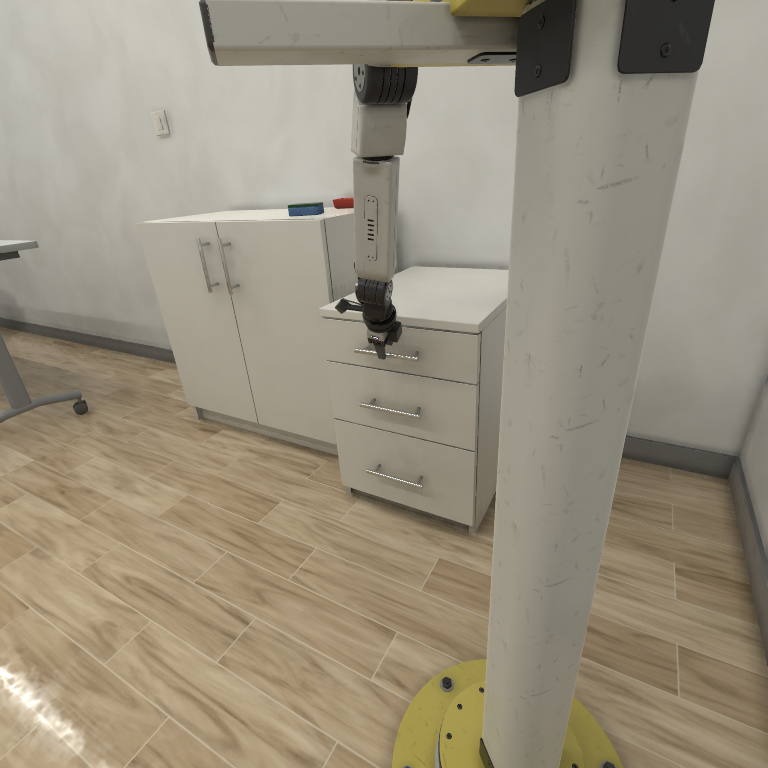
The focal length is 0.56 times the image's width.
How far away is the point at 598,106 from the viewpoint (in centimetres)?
24.9

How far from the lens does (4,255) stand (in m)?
1.664

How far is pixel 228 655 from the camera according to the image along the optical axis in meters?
0.931

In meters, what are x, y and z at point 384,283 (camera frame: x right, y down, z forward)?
(0.001, -0.185, 0.812)

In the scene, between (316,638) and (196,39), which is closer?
(316,638)

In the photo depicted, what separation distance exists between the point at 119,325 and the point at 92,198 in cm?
71.7

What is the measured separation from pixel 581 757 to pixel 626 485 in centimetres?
85.7

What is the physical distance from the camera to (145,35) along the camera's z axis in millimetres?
1719

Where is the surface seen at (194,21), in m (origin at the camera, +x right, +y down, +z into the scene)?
(-0.684, -1.309, 1.592)

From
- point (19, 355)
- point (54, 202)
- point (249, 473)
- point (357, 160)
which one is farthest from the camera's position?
point (19, 355)

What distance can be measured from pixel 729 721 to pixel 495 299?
91.7 centimetres

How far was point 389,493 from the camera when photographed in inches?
49.92

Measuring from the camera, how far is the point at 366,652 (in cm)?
91.8

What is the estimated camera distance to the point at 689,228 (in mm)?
1140

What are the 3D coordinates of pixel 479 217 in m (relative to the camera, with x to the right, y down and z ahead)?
(0.300, -0.523, 1.384)

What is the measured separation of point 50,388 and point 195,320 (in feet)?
4.274

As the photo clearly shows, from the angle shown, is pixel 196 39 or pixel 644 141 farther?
pixel 196 39

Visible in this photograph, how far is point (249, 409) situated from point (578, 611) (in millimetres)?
1399

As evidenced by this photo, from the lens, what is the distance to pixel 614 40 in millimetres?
235

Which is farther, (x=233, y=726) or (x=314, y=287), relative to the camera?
(x=314, y=287)

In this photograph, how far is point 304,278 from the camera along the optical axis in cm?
126.8

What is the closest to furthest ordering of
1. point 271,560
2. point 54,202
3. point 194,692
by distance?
point 194,692
point 271,560
point 54,202

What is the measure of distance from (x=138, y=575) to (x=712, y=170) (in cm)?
175.9
